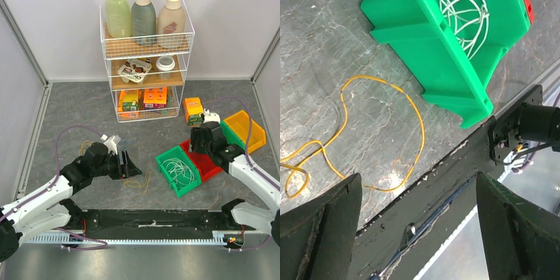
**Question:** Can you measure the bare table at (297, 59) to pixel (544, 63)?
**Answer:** 50.5 centimeters

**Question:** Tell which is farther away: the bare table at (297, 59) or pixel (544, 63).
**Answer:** Pixel (544, 63)

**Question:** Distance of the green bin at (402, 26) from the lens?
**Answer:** 21.6 centimeters

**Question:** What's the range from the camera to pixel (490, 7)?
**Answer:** 29.8 centimeters

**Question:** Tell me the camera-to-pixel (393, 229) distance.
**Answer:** 31.0 centimeters

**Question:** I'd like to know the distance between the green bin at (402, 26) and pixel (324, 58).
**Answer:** 6.7 centimeters

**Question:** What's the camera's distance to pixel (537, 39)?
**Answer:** 52.0 centimeters

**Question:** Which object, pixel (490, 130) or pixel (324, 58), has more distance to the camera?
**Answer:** Pixel (490, 130)

